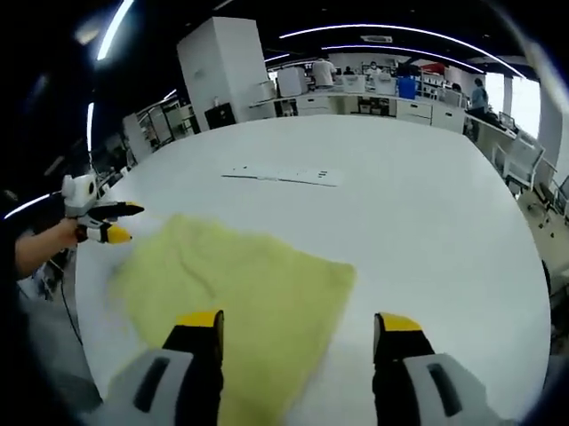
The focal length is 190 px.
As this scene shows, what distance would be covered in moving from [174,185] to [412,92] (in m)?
2.270

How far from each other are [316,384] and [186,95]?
364.7cm

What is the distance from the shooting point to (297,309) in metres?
0.169

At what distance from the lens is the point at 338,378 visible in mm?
117

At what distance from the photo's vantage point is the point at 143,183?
2.111 ft

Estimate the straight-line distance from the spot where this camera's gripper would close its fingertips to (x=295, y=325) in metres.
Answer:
0.048

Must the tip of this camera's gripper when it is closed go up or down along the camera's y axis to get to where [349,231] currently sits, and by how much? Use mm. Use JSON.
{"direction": "up", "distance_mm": 50}

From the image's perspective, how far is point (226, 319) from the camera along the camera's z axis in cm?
17.1

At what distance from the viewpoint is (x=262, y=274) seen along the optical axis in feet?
0.679

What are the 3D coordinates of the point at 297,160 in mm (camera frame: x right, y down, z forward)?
(6, -157, 420)

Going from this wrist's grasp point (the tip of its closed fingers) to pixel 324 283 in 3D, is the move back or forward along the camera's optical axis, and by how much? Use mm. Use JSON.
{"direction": "forward", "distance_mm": 58}

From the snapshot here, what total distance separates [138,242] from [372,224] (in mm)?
462

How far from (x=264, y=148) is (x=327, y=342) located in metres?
0.530

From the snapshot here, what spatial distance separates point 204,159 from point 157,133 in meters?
5.978

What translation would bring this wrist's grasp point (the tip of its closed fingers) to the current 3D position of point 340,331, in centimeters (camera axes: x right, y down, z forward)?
(3.1, 4.2, 2.3)

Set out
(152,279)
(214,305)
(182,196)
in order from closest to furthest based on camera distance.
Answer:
(214,305)
(152,279)
(182,196)

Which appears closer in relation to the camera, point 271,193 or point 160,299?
point 160,299

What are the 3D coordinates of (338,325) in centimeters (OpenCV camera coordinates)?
(4.1, 9.2, 15.5)

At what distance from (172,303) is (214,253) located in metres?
0.096

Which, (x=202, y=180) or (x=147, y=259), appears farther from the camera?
(x=202, y=180)

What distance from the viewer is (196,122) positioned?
258.3cm

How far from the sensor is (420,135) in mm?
478

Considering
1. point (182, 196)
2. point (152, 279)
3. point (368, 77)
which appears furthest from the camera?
point (368, 77)

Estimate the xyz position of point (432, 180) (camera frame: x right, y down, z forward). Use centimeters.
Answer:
(27.2, -9.2, 28.8)

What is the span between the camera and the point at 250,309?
177 millimetres

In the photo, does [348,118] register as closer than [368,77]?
Yes

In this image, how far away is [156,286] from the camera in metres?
0.213
